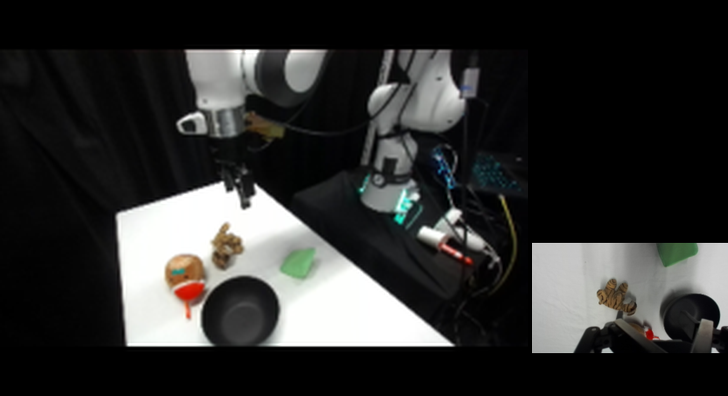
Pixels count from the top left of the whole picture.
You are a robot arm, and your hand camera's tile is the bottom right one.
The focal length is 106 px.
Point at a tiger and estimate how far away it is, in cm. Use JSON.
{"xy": [616, 298], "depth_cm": 32.0}
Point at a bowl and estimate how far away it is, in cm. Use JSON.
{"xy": [679, 307], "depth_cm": 38.3}
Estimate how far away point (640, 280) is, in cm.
37.0
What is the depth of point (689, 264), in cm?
35.4
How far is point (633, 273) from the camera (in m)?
0.365
